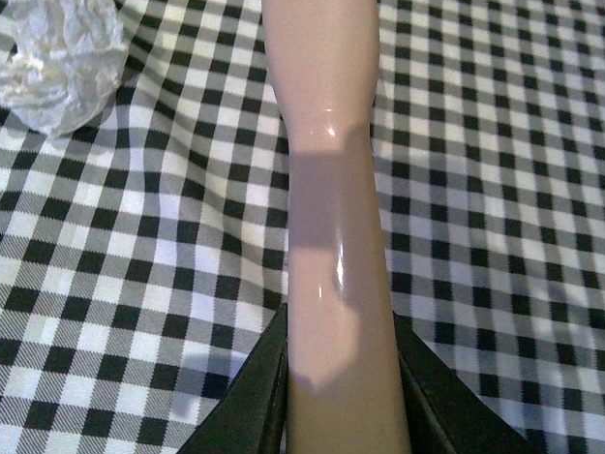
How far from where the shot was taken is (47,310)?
152mm

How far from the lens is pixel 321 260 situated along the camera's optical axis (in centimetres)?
8.5

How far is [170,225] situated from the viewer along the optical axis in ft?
0.548

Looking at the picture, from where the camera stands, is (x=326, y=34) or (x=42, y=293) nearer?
(x=326, y=34)

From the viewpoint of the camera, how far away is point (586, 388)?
176mm

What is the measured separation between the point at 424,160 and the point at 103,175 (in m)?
0.159

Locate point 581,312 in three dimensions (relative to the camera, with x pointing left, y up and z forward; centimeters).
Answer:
(-13.9, -4.2, 19.0)

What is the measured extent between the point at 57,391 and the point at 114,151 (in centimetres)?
10.3

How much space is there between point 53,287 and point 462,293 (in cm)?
17.9

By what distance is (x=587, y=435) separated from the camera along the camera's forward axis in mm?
168

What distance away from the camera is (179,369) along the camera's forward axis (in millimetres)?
152

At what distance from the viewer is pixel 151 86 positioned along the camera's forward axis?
0.187 metres

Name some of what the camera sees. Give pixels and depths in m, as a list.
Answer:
- handle [329, 218]: 0.089 m
- wad [59, 52]: 0.159 m

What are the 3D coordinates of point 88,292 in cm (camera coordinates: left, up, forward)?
(8.8, -2.7, 15.6)

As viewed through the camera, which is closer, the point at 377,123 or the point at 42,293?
the point at 42,293

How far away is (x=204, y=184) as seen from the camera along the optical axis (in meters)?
0.177

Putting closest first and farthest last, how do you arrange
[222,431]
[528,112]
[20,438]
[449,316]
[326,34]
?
[222,431] → [326,34] → [20,438] → [449,316] → [528,112]

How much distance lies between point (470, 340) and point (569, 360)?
1.97 inches
